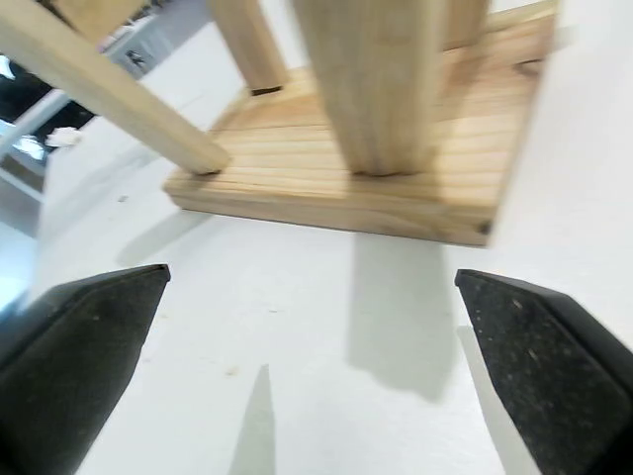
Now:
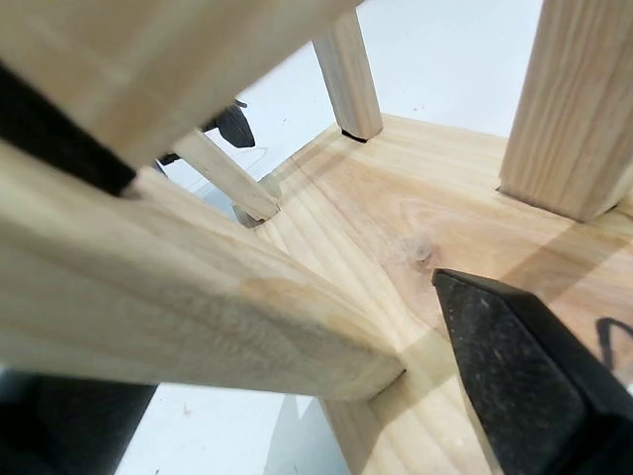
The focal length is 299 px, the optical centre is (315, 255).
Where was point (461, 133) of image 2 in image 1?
hidden
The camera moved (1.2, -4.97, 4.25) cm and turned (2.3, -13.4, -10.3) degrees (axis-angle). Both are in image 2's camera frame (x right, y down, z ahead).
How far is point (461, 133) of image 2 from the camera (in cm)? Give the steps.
Match in image 1: hidden, so can't triangulate
Depth ~ 17.9 cm
